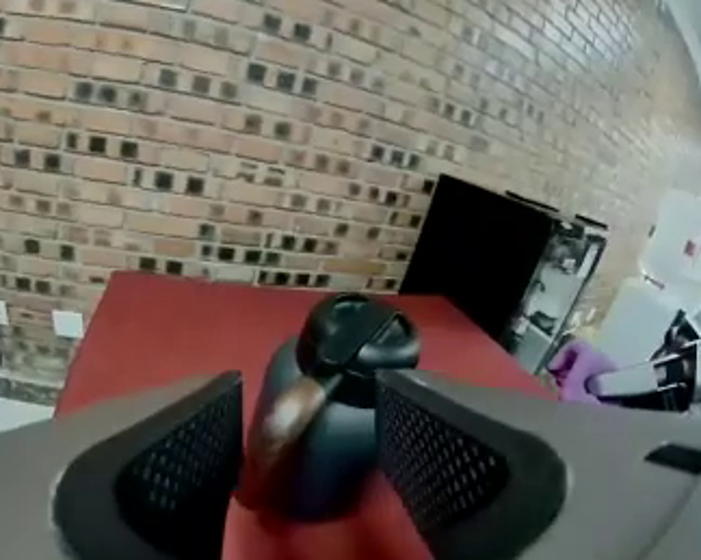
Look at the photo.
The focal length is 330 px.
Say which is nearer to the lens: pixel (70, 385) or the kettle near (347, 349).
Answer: the kettle near (347, 349)
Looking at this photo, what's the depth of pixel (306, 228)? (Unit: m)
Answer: 0.90 m
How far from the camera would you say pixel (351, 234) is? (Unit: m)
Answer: 0.98 m
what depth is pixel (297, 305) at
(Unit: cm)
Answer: 65 cm
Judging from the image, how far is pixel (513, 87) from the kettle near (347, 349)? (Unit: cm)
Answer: 115 cm
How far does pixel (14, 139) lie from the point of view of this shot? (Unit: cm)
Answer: 46 cm
